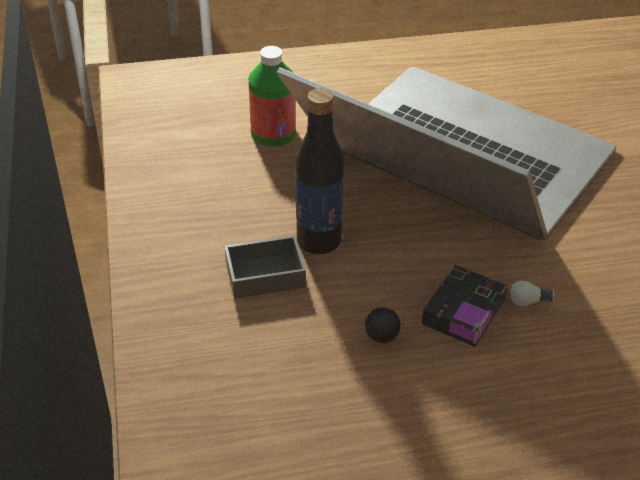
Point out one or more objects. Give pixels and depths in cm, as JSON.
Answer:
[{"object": "bottle", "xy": [319, 179], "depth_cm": 125.4}]

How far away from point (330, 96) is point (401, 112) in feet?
1.19

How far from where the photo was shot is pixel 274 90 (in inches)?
56.59

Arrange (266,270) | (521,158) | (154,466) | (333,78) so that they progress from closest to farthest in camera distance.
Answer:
(154,466) → (266,270) → (521,158) → (333,78)

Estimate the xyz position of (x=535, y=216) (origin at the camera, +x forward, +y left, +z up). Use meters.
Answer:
(1.282, -0.270, 0.029)

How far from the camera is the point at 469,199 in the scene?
137.0 cm

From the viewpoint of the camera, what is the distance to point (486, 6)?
359.0 centimetres

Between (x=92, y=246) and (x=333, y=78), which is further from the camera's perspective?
(x=92, y=246)

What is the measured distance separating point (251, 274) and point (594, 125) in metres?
0.60

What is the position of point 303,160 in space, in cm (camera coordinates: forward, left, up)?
(124.9, 2.0, 9.7)

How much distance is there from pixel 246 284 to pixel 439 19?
2450 mm

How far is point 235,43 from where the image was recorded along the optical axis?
340.4cm

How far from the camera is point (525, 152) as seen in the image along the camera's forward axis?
1.48 meters

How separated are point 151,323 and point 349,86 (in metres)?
0.56

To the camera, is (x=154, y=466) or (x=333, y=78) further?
(x=333, y=78)

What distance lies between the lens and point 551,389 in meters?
1.18

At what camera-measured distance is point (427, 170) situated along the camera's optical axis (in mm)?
1350

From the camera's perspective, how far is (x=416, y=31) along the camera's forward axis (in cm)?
346.8
